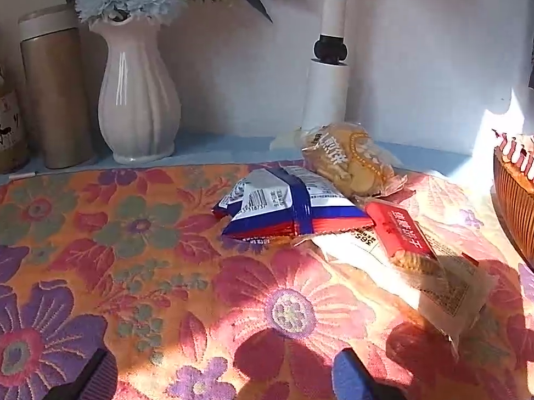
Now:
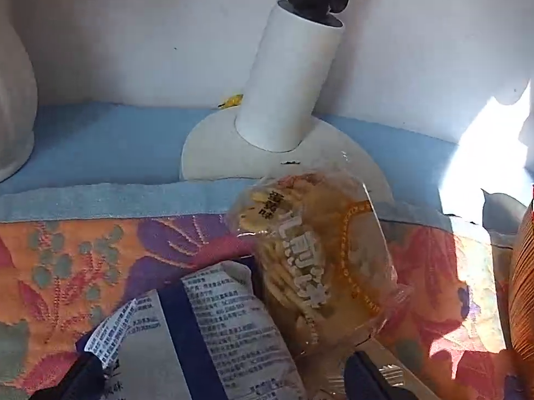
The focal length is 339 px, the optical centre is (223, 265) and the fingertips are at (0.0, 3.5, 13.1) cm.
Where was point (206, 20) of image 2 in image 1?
[275, 78]
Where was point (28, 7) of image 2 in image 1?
[171, 67]
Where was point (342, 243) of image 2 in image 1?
[352, 145]
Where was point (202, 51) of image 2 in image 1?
[275, 98]
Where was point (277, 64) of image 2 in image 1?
[317, 91]
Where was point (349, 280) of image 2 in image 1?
[359, 159]
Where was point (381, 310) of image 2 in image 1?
[383, 177]
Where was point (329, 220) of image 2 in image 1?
[346, 139]
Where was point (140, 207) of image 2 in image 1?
[249, 159]
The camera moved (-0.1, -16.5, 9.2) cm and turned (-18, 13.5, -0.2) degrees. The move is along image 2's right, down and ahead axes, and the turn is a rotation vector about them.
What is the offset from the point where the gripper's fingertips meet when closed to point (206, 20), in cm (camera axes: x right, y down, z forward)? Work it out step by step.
In image 1: (275, 78)
Lens distortion: significant, but it mostly cancels in the depth
Without the rotation = (275, 78) rotated by (18, -13.5, 0.2) degrees = (198, -94)
Shift in y = -94 - 20 = -114 px
Pixels from centre = -94 - 265 = -359 px
Depth = (focal length * move down - pixels from centre * move ahead) / shift = (339 * (-16.5) - (-359) * 9.2) / (-114) = (-5593.5 - (-3302.8)) / (-114) = -2290.7 / (-114) = 20.1 cm
Right of the camera ~ -1.3 cm
Down from the camera ~ -17.9 cm
From the fingertips = (right, down, depth) - fingertips = (-1.3, -17.9, 20.1) - (0.0, 3.5, 13.1) = (-1.3, -21.4, 7.0) cm
Is that point where the fingertips would close? no
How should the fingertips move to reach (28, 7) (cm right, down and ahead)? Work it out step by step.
In image 1: (171, 67)
Lens distortion: too large to triangulate
Estimated depth ~ 16.0 cm
Right of the camera ~ -14.1 cm
Down from the camera ~ -18.6 cm
From the fingertips = (right, down, depth) - fingertips = (-14.1, -18.6, 16.0) - (0.0, 3.5, 13.1) = (-14.1, -22.1, 2.9) cm
Is that point where the fingertips would close? no
